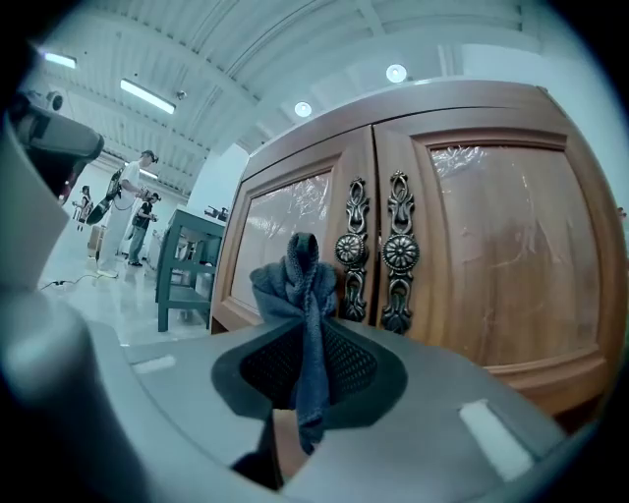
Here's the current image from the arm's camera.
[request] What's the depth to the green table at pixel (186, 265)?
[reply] Around 29.4 inches
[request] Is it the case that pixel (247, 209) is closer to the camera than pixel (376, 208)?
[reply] No
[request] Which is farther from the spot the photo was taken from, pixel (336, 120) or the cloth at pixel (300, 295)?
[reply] Pixel (336, 120)
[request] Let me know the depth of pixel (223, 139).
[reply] Around 90.5 inches
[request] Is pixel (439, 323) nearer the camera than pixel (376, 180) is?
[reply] Yes
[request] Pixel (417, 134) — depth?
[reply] Around 4.3 inches
